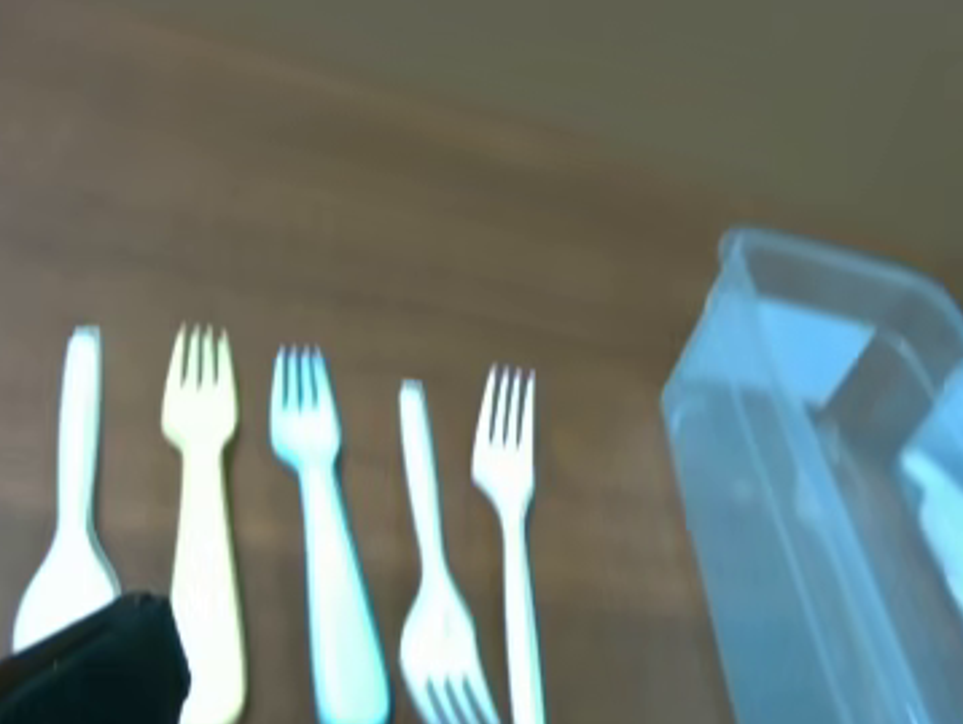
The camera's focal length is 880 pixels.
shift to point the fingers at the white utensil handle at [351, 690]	3.1 inches left; 6.1 inches down.
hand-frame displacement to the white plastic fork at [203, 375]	6.3 inches left; 3.9 inches down; 9.3 inches forward.
